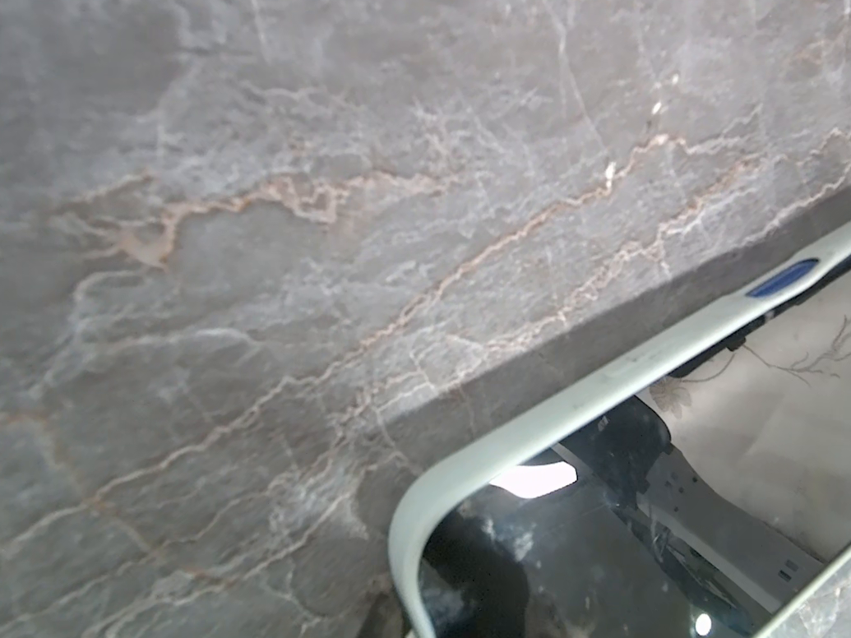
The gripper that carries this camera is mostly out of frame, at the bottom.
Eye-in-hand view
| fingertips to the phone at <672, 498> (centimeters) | 5.1 |
